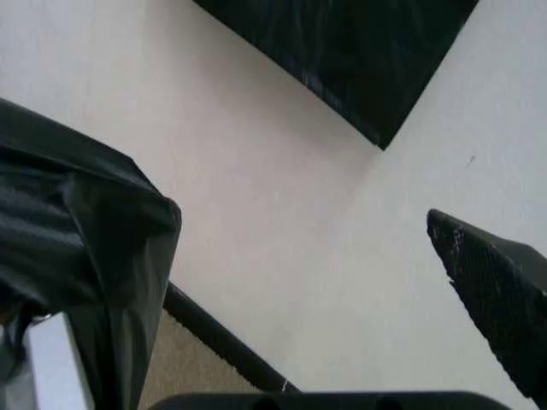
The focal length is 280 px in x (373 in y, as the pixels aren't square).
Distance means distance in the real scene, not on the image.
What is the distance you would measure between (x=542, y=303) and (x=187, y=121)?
355mm

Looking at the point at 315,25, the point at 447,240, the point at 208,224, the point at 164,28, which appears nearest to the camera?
the point at 447,240

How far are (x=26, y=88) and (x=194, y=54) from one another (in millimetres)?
289

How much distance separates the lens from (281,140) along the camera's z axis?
0.33 meters

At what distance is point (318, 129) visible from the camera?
0.32 metres

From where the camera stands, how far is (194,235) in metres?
0.43

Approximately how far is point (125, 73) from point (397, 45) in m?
0.32

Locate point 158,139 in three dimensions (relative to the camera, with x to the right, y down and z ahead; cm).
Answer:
(-15.4, -6.8, 38.2)

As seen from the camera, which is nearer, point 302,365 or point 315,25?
point 315,25

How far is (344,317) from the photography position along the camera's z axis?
0.39 metres

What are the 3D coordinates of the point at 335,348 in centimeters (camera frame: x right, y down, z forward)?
(10.1, 16.4, 42.1)

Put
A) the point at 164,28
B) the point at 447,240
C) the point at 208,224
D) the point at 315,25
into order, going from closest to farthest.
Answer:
the point at 447,240
the point at 315,25
the point at 164,28
the point at 208,224

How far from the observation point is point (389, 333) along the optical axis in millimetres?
380

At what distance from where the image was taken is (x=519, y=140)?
25.7 cm

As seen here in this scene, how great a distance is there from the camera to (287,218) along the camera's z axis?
367 mm

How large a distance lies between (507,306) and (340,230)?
0.27 metres

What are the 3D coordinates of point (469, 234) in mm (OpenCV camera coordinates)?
(67, 7, 91)

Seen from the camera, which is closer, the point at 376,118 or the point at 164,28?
the point at 376,118

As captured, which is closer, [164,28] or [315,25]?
[315,25]

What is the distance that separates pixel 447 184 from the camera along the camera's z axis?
0.29 m

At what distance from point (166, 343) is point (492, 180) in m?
0.51

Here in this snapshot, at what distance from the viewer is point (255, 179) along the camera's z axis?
362mm

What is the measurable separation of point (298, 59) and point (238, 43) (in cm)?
9.2
